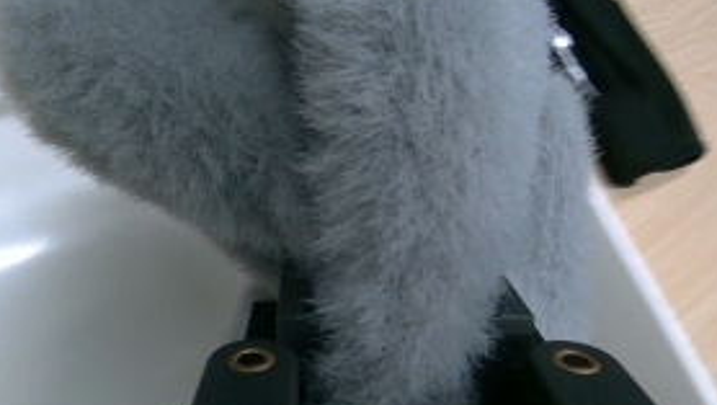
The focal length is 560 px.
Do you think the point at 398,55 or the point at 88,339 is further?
the point at 88,339

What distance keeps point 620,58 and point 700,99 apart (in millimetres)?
97

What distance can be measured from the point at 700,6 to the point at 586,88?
0.682 ft

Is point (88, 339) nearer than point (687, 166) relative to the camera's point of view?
Yes

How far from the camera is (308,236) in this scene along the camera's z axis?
0.090m

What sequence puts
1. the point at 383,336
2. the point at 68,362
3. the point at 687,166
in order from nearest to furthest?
the point at 383,336 < the point at 68,362 < the point at 687,166

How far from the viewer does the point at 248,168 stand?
90 mm

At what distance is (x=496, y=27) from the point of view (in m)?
0.084

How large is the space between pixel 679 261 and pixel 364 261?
29.8 cm

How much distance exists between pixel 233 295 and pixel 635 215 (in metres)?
0.229

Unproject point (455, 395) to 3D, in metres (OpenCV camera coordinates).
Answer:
(0.013, 0.027, 0.077)

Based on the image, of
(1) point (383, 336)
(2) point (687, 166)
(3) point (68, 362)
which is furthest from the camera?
(2) point (687, 166)

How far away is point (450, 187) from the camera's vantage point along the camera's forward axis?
8.0cm

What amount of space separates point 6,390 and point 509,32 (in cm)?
16.7

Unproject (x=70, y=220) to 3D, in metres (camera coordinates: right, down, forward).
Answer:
(-0.097, 0.006, 0.183)

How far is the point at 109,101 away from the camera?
87mm

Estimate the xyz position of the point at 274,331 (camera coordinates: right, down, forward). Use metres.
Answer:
(-0.013, 0.020, 0.085)

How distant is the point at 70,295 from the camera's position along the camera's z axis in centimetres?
17.5

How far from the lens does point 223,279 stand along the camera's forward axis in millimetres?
201

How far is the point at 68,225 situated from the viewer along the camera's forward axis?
0.183 meters

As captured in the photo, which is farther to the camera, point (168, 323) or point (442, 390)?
point (168, 323)

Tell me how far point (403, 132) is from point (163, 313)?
0.139 m

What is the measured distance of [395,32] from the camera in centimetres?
7.8
